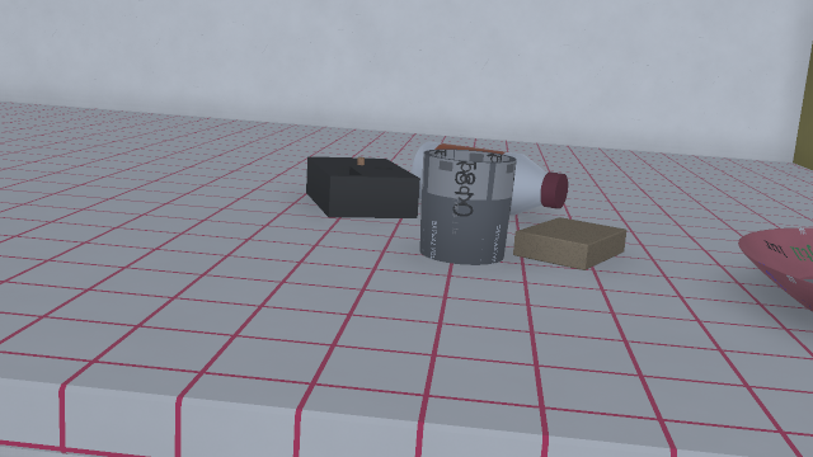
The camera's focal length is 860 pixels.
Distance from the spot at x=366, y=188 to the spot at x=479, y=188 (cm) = 15.5 cm
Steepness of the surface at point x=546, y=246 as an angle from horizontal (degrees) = 90°
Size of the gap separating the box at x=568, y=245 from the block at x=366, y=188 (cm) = 11.5 cm
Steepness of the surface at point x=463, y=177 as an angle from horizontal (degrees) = 89°
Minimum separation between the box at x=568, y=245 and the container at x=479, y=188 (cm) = 0.7 cm
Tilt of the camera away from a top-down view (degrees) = 78°
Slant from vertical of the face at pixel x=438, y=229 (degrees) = 2°
